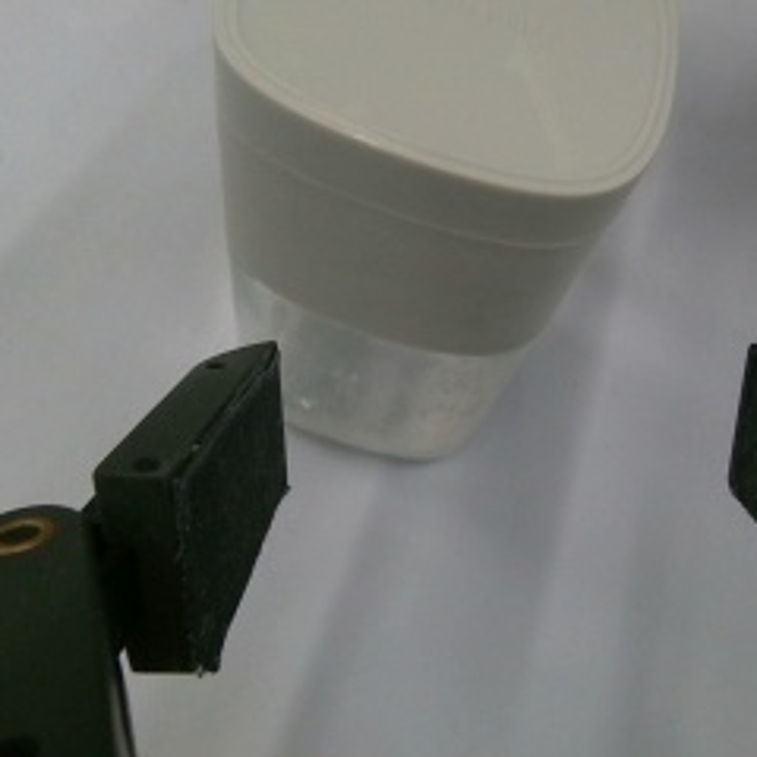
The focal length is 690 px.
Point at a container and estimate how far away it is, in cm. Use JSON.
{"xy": [354, 149], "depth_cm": 9.8}
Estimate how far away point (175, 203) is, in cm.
22.0
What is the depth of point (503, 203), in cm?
10.2
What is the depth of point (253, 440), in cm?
9.0
